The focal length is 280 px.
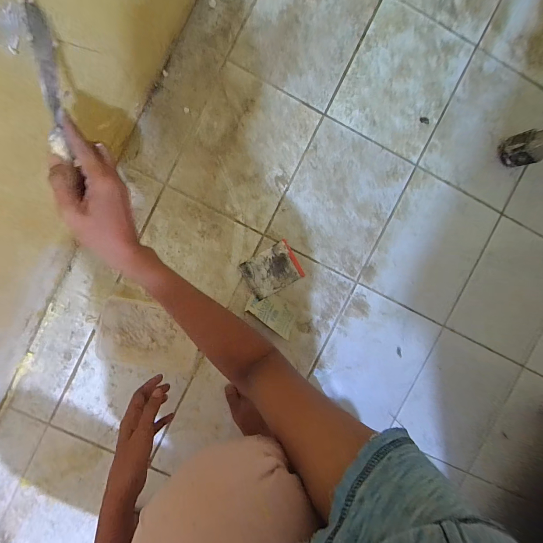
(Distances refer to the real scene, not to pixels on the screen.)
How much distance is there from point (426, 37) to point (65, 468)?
41.92 inches

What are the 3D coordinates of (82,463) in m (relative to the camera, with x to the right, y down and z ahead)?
(-0.362, 0.368, 0.539)

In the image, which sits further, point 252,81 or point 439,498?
point 252,81

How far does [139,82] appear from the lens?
0.446 meters

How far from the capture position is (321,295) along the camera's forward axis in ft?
1.771

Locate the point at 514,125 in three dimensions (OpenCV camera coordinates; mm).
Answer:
(464, -278, 537)

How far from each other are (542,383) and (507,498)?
0.839ft

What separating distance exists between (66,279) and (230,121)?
1.354 feet

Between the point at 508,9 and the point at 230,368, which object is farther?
the point at 508,9

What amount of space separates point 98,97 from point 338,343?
1.807 feet

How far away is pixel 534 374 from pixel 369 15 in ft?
2.504

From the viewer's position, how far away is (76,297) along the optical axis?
514 mm

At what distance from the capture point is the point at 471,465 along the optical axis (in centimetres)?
58.8

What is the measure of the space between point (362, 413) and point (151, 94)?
2.304 ft

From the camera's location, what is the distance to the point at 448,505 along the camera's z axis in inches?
7.04

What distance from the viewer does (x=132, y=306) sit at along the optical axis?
1.679 ft

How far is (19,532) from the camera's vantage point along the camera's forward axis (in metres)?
0.534

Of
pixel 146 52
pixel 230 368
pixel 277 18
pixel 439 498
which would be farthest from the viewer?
pixel 277 18

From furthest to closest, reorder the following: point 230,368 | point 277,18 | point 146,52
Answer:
point 277,18, point 146,52, point 230,368

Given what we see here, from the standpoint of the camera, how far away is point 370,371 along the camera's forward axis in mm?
550

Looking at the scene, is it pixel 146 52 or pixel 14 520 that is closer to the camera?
pixel 146 52

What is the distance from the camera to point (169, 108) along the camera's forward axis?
50.0 centimetres

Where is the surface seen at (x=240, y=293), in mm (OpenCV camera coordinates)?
(-58, 41, 528)
